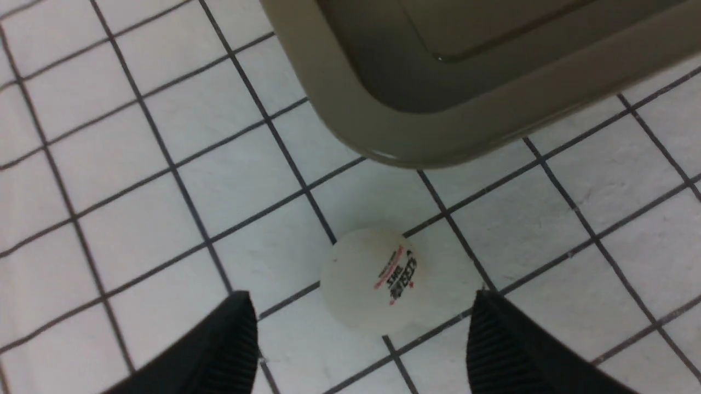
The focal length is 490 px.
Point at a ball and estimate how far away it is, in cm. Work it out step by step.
Position in the image: (373, 271)
Edges: (322, 270), (425, 290)
Apparent span = sqrt((425 - 322)^2 + (290 - 270)^2) = 105 px
Physical span ≈ 3.9 cm
Distance from the camera = focal length * physical span / apparent span = 490 * 3.9 / 105 = 18.2 cm
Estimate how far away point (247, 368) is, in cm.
10.7
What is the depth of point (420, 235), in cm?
21.5
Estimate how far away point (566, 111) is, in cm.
13.7
